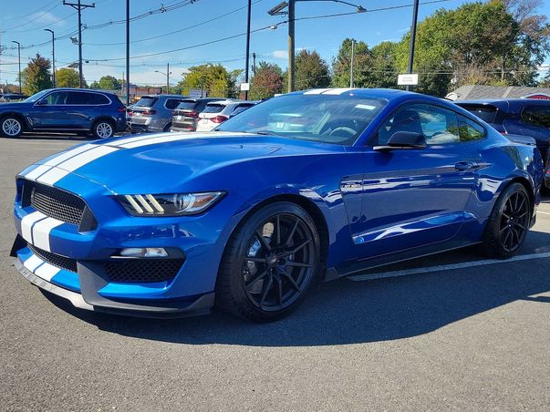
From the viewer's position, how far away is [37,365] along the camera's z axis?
2.57 meters

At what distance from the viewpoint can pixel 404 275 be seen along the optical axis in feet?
14.4

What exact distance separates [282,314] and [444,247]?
1879mm

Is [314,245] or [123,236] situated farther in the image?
[314,245]

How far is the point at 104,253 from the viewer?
2.71 m

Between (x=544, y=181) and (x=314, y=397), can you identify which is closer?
(x=314, y=397)

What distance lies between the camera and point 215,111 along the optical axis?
50.5ft

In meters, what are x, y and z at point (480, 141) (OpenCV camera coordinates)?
(1.93, -0.61, 4.76)

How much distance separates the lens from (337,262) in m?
3.52

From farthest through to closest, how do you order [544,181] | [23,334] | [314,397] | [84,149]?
1. [544,181]
2. [84,149]
3. [23,334]
4. [314,397]

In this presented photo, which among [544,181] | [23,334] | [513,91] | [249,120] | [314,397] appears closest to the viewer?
[314,397]

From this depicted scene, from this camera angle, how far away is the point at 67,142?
16.5 metres

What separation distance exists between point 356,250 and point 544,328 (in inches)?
53.5

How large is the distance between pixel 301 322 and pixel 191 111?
13952mm

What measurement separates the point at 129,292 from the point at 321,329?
1.21m

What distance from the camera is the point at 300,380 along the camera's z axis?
8.45 feet

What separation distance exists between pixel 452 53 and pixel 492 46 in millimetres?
5760

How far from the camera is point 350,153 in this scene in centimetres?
356

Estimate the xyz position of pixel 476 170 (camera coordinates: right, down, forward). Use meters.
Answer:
(1.81, -0.32, 4.54)

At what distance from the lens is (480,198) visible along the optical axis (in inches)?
182

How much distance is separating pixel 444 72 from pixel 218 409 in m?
79.4

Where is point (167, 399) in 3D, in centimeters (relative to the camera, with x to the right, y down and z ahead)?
(-50, 89, 235)
